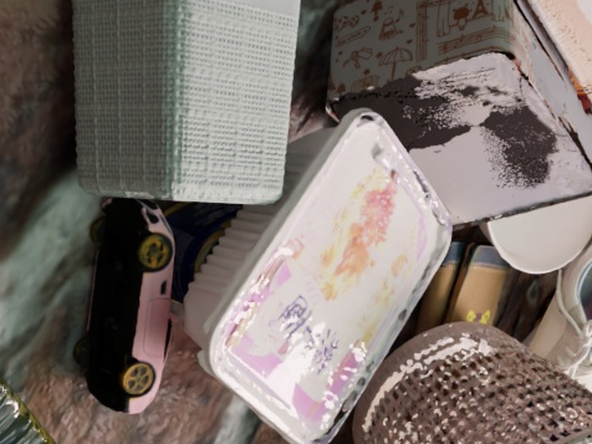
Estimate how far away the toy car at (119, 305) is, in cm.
63.4
